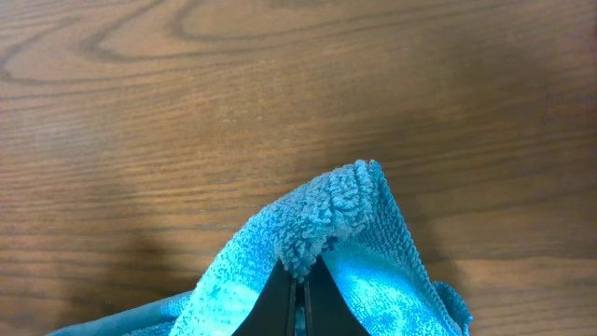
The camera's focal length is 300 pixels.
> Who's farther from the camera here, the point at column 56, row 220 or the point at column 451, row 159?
It would be the point at column 56, row 220.
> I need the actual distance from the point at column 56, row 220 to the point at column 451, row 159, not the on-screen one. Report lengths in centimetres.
Approximately 31.1 cm.
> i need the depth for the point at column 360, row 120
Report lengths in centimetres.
Estimated at 21.9 cm.
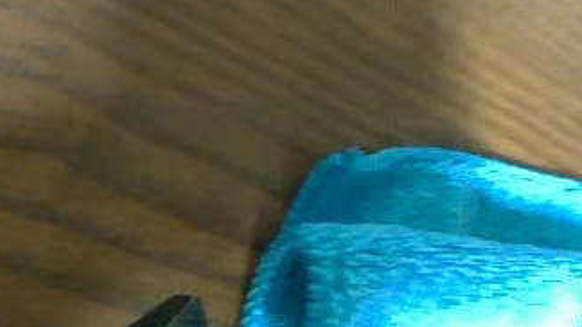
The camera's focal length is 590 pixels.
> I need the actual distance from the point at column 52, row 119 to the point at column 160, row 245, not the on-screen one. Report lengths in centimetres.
Approximately 3.2 cm.
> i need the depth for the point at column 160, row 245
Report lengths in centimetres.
Estimated at 12.6 cm.
